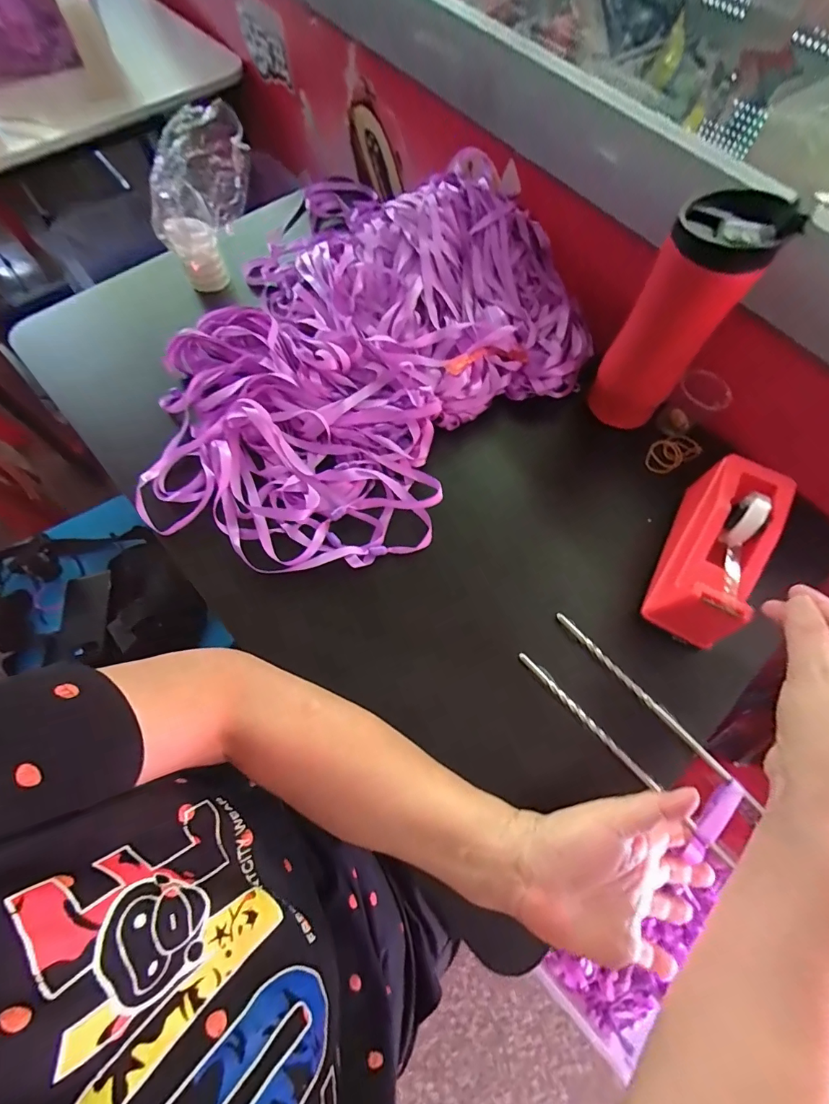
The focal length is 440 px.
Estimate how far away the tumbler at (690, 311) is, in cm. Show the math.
Edge pixels: (776, 194), (593, 415)
Physical size ≈ 25.0 cm
Size in the image = √((776 - 593)² + (415 - 194)²) = 287 px
Distance from the camera = focal length · physical size / size in the image = 440 · 25.0 / 287 = 38.3 cm
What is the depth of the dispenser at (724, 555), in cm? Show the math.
Edge pixels: (754, 461), (684, 643)
Physical size ≈ 16.5 cm
Size in the image = √((754 - 684)² + (643 - 461)²) = 195 px
Distance from the camera = focal length · physical size / size in the image = 440 · 16.5 / 195 = 37.2 cm
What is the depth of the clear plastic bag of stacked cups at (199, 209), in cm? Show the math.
Edge pixels: (199, 104), (199, 293)
Physical size ≈ 20.0 cm
Size in the image = 293 - 104 = 189 px
Distance from the camera = focal length · physical size / size in the image = 440 · 20.0 / 189 = 46.6 cm
